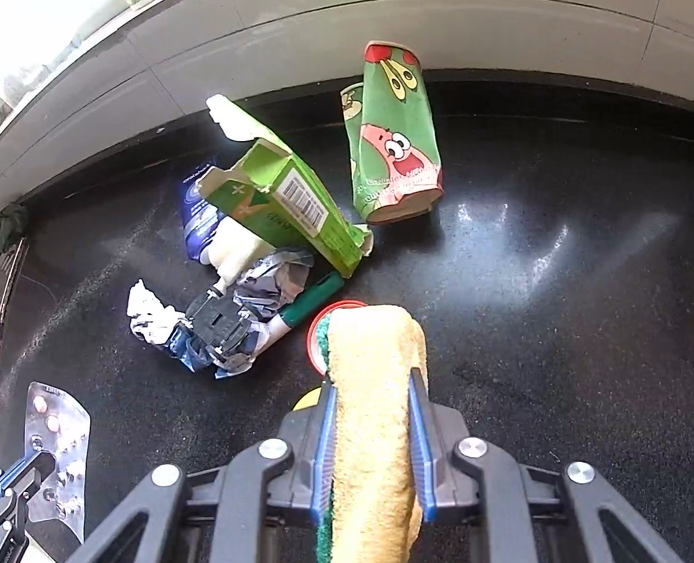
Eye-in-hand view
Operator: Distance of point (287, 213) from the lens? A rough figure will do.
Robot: The camera is 17 centimetres from point (287, 213).
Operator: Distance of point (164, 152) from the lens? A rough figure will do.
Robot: The camera is 35 centimetres from point (164, 152).
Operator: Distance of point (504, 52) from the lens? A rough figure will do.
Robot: The camera is 22 centimetres from point (504, 52).
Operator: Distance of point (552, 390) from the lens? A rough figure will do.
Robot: The camera is 18 centimetres from point (552, 390).
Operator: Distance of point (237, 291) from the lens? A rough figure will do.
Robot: The camera is 23 centimetres from point (237, 291).
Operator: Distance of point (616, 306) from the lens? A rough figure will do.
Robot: The camera is 19 centimetres from point (616, 306).
